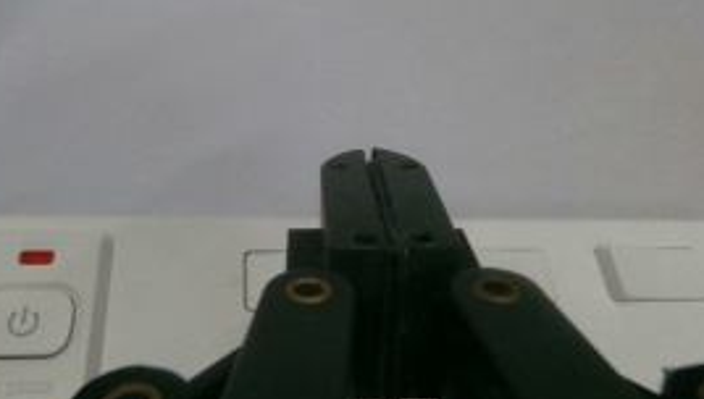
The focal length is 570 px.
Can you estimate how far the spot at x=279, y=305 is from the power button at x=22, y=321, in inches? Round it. 3 inches
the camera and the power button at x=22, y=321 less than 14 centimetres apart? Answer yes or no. Yes
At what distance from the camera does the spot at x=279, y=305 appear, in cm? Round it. 7 centimetres
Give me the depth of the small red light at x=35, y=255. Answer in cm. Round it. 11 centimetres
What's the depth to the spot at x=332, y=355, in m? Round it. 0.06 metres
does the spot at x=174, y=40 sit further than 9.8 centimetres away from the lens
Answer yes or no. Yes
